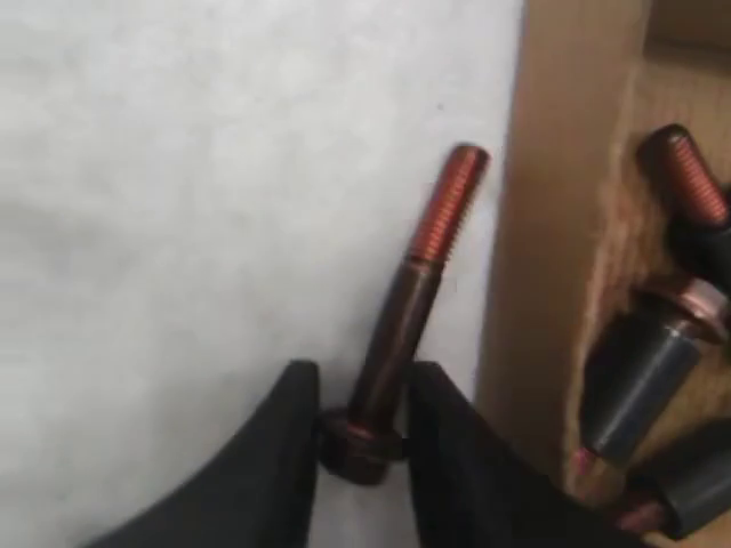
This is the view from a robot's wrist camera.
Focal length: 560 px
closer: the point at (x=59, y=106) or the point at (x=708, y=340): The point at (x=59, y=106).
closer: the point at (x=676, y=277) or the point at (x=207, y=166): The point at (x=207, y=166).
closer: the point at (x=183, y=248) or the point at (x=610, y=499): The point at (x=183, y=248).
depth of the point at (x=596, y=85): 9.5cm.
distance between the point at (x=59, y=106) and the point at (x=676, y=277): 13.5cm.
